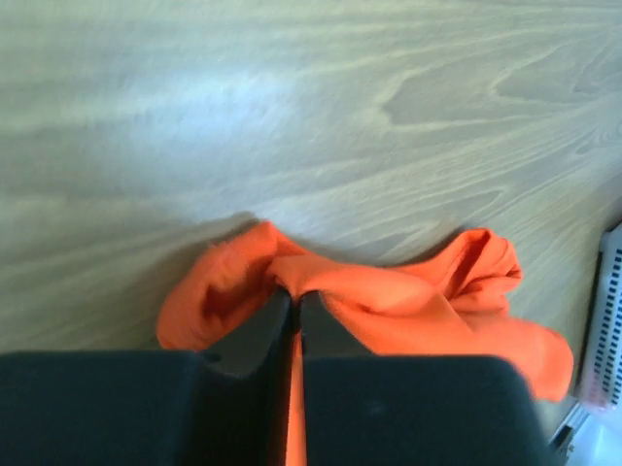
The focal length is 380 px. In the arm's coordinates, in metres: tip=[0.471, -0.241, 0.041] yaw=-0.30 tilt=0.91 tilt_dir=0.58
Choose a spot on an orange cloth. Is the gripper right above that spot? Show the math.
Orange cloth: at (443, 305)
Going straight down, the gripper lands at: (270, 273)
Error right in the image: about 0.074 m
Error up in the image: about -0.022 m
Image right, in the arm's axes = (cos(yaw), sin(yaw)) = (cos(-0.30), sin(-0.30)) = (0.955, -0.296)
Image up, in the arm's axes = (-sin(yaw), cos(yaw)) = (0.296, 0.955)
Move = error right * image right + error up * image up = 0.074 * (0.955, -0.296) + (-0.022) * (0.296, 0.955) = (0.064, -0.043) m
Target = tip + move = (0.471, -0.241) + (0.064, -0.043) = (0.535, -0.284) m
Length of the move = sqrt(0.064^2 + (-0.043)^2) = 0.077 m
Lined up (within 0.02 m)? 0.077 >= 0.02, so no
